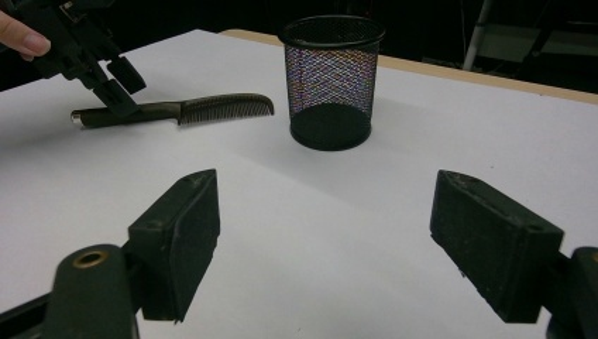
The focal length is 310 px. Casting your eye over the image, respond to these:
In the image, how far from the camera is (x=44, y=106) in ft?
1.280

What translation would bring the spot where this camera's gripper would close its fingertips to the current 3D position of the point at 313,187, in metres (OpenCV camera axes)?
(0.004, 0.009, 0.143)

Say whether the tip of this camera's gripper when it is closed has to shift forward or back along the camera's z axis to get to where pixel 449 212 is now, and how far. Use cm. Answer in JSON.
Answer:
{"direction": "back", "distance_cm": 2.5}

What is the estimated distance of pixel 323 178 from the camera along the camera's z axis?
10.35 inches

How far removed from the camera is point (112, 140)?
324 millimetres

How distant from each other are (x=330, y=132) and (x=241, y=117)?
0.390 feet

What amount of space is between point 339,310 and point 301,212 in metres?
0.079

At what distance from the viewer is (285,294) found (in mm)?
185

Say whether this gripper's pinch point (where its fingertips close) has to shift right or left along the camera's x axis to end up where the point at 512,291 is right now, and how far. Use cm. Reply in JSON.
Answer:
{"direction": "right", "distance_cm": 3.8}

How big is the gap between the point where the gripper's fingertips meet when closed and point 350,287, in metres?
0.102

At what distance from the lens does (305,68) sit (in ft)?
0.805

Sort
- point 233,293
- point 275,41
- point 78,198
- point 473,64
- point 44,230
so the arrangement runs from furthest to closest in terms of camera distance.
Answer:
point 473,64, point 275,41, point 78,198, point 44,230, point 233,293

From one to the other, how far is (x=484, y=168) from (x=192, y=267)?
0.266 meters

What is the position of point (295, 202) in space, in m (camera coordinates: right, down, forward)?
(-0.002, 0.027, 0.243)

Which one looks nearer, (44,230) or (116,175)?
(44,230)

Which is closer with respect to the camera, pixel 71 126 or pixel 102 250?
pixel 102 250

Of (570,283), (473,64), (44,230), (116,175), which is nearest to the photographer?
(570,283)

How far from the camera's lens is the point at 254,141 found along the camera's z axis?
1.016 feet

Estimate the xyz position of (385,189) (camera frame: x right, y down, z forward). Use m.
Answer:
(0.071, 0.017, 0.250)

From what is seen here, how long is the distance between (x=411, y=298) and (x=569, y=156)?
0.215m

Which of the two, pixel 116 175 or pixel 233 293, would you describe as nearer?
pixel 233 293

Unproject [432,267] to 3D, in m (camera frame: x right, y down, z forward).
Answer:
(0.085, 0.063, 0.194)

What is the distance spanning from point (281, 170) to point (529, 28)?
1519 mm

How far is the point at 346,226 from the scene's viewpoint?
0.223 metres

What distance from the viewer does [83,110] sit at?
1.106 feet

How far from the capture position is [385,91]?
0.381 metres

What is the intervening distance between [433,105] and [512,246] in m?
0.317
